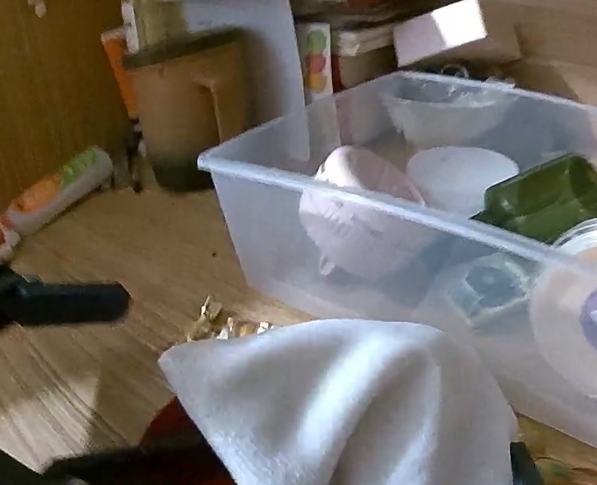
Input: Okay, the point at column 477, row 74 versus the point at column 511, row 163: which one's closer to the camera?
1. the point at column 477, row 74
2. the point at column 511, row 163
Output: 2.
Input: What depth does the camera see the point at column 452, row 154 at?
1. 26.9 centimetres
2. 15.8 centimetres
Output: 1.
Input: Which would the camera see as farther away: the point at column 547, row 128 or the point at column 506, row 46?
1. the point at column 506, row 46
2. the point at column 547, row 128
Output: 1.
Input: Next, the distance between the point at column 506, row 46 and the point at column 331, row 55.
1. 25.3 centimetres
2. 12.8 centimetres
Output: 2.
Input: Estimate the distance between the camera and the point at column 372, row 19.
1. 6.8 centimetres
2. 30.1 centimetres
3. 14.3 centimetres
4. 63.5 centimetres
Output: 2.
